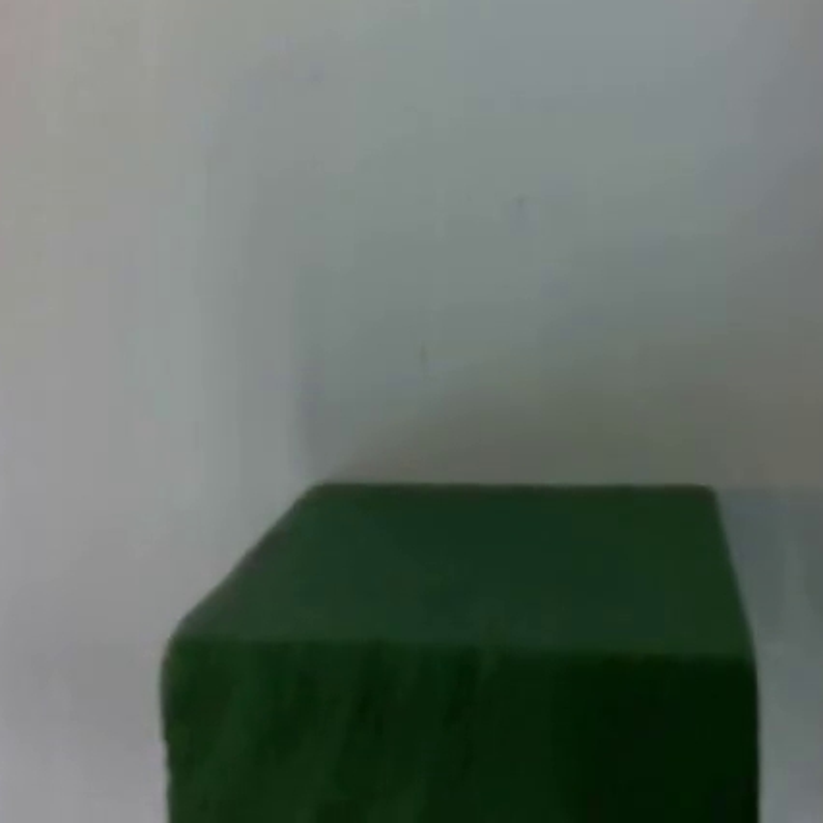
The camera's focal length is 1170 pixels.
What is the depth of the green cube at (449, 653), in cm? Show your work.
True size ~ 4.8 cm
Endpoints: (165, 653), (752, 653)
Size in pixels = 752 - 165 = 587 px
Depth = focal length * true size / size in pixels = 1170 * 4.8 / 587 = 9.6 cm
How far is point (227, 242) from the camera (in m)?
0.144
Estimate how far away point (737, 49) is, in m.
0.131
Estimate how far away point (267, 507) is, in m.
0.149
